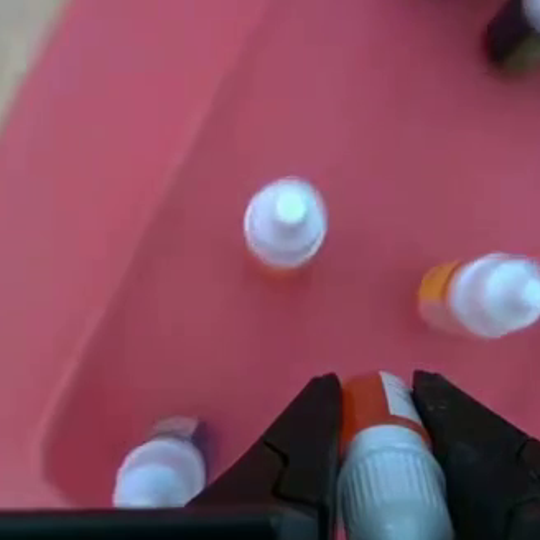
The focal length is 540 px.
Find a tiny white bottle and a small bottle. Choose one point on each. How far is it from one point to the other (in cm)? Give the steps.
Tiny white bottle: pixel (285, 221), depth ~ 11.4 cm
Small bottle: pixel (486, 297), depth ~ 11.8 cm
Difference across the image ~ 4.7 cm
Depth difference = 11.8 - 11.4 = 0.4 cm
Distance = sqrt(difference across the image**2 + depth difference**2) = sqrt(4.7**2 + 0.4**2) = 4.7 cm
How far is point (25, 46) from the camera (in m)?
0.148
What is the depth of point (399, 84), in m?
0.163
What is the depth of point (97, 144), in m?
0.150
